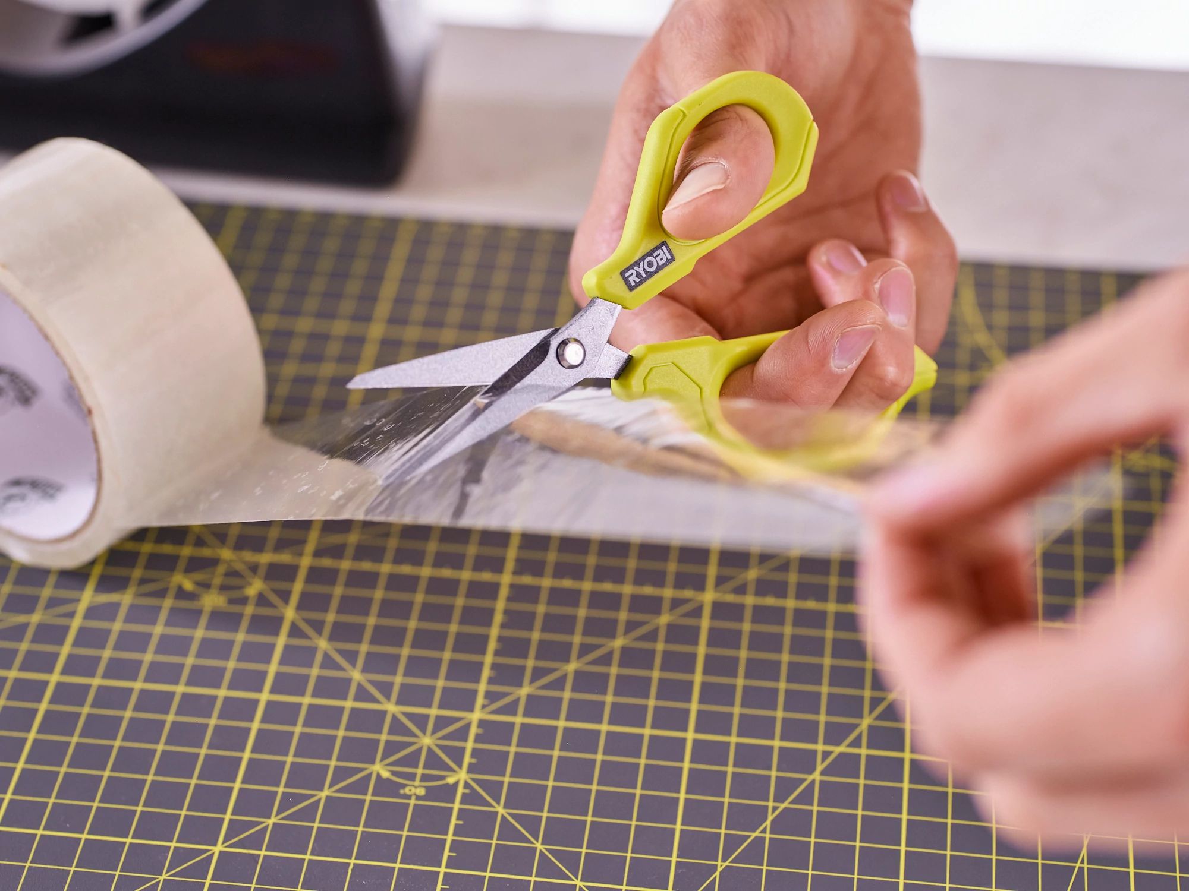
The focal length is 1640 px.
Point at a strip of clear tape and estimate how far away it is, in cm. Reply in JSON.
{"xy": [578, 480], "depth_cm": 43.5}
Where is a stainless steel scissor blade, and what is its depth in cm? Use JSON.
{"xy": [518, 384], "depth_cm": 42.4}
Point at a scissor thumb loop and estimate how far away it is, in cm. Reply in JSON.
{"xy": [720, 173], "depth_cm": 41.6}
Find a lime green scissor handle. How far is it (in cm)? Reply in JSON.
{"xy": [675, 260], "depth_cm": 42.6}
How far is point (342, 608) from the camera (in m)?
0.491
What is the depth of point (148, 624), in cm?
49.0
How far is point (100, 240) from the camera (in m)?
0.466
